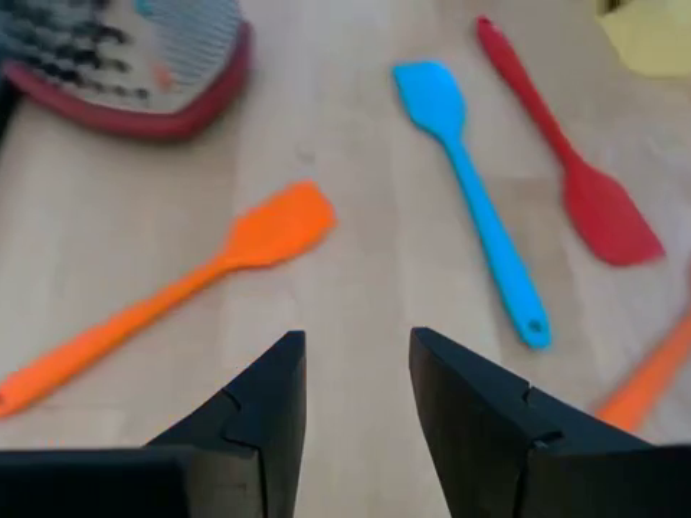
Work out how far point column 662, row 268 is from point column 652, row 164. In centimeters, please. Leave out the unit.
7.2
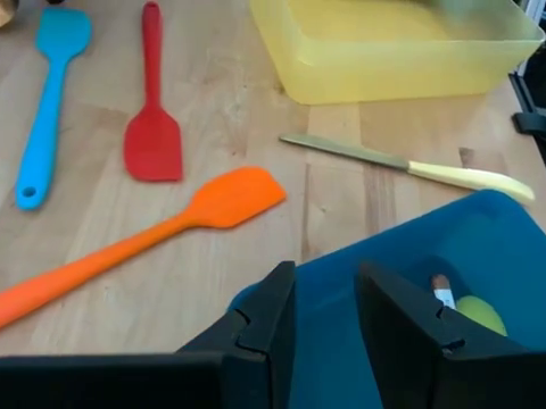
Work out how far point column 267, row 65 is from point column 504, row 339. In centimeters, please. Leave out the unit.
32.6
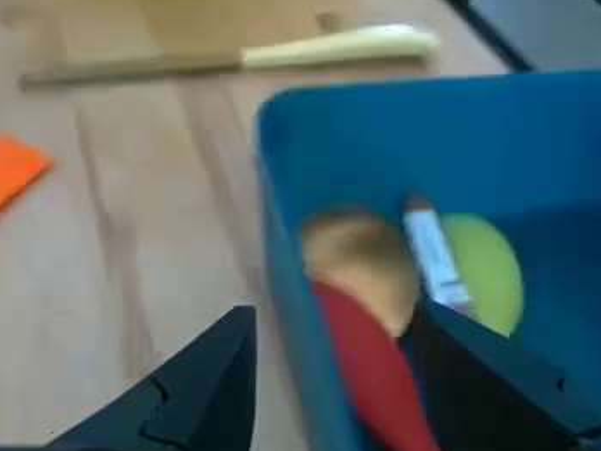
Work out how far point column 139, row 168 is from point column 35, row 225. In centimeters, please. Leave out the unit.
4.9
